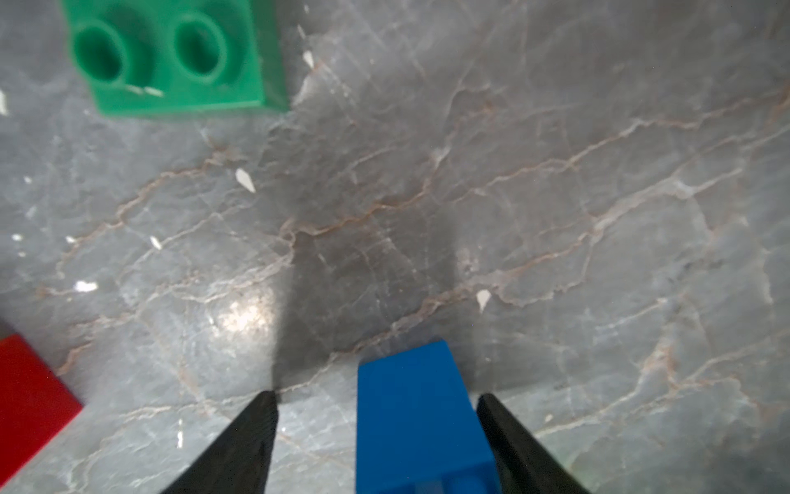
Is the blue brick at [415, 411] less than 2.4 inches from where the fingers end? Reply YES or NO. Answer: YES
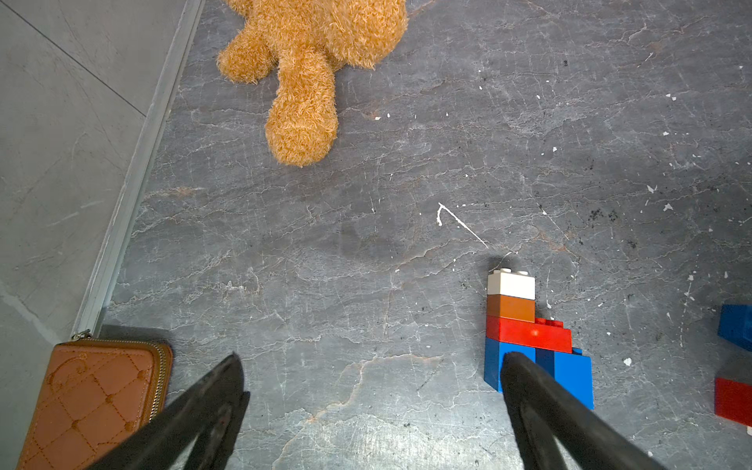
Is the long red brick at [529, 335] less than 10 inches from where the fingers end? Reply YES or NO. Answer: YES
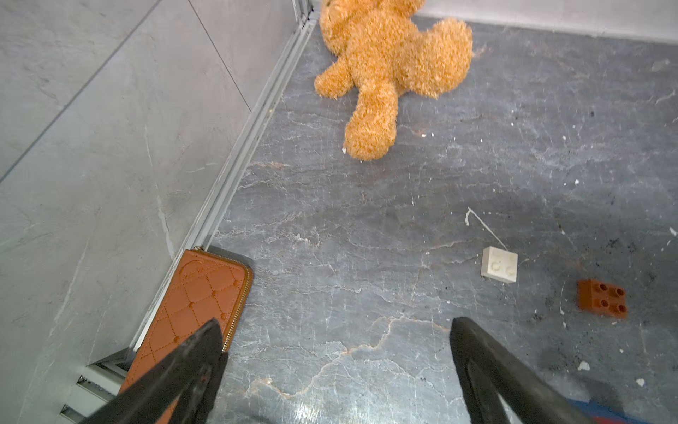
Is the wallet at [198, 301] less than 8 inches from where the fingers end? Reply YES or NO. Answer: NO
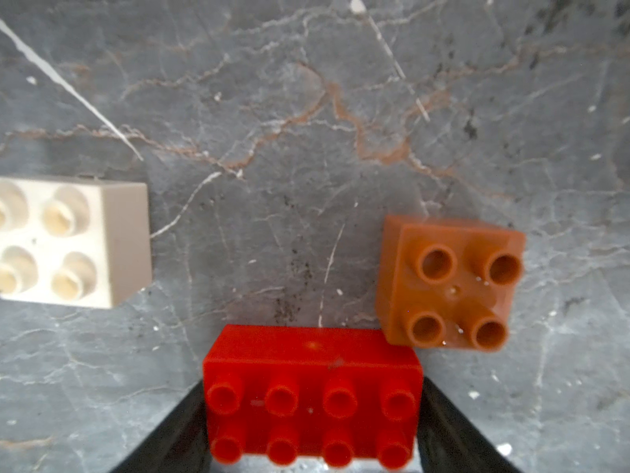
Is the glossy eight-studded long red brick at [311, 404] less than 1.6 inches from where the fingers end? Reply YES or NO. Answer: YES
